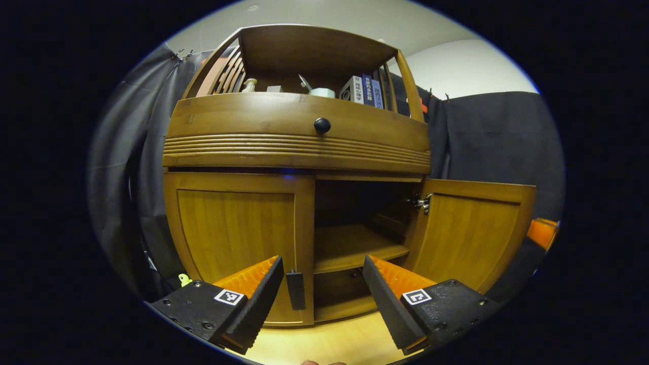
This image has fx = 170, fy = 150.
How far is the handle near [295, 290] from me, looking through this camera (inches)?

In camera coordinates, the handle near [295, 290] has a depth of 9.6 inches.

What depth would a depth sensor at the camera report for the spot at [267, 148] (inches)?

The spot at [267, 148] lies at roughly 8.9 inches from the camera.

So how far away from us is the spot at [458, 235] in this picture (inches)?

Measured from the camera, the spot at [458, 235] is 8.3 inches away.

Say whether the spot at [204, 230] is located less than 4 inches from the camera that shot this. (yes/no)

no

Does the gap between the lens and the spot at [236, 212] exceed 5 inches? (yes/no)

yes

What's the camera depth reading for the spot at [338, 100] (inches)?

Looking through the camera, the spot at [338, 100] is about 10.0 inches away.

